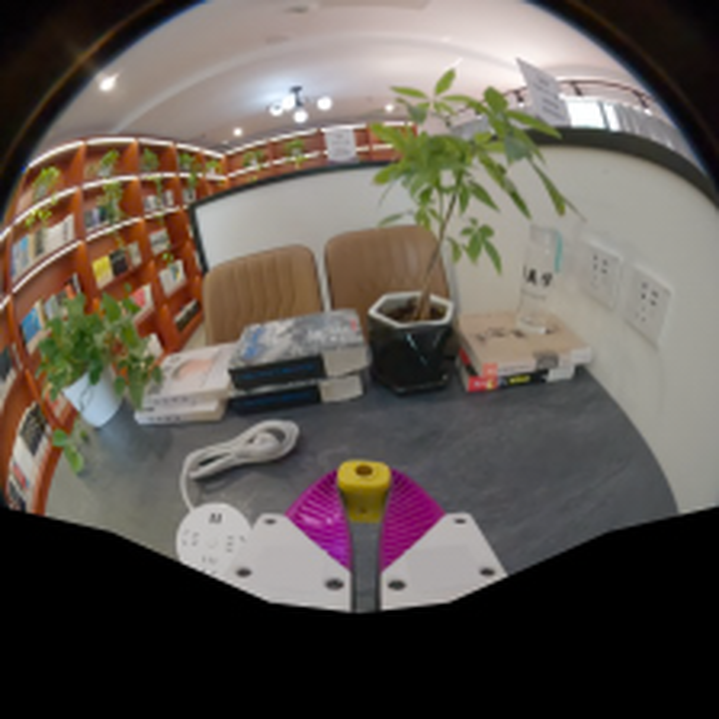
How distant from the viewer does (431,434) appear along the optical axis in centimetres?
34.7

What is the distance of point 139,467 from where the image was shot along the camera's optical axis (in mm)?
325

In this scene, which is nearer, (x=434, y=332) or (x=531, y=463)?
(x=531, y=463)

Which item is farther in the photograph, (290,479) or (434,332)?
(434,332)

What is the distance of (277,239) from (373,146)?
3.631 m

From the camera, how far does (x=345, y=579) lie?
64 mm

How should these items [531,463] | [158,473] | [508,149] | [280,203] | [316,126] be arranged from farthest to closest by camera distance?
[316,126] → [280,203] → [158,473] → [531,463] → [508,149]

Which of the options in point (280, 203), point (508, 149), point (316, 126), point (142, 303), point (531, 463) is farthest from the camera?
point (316, 126)

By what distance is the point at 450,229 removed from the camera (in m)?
0.979

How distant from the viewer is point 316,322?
460 millimetres

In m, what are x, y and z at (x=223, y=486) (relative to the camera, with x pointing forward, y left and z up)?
(0.305, 0.178, -0.165)

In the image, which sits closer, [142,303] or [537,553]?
[537,553]

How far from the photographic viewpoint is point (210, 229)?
3.936ft

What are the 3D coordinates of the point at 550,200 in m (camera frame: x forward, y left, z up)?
(0.371, -0.361, 0.300)

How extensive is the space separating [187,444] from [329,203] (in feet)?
4.083

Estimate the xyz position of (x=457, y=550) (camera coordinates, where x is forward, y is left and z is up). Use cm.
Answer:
(7.3, -3.3, -6.4)

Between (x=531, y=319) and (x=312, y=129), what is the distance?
15.458 feet

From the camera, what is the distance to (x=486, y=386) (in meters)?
0.394

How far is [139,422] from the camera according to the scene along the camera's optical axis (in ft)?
1.338

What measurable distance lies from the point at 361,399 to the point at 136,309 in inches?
18.87

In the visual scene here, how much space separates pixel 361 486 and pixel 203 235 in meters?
1.540

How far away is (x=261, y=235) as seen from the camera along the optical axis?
126.8 centimetres

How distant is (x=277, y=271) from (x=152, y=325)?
2084 millimetres
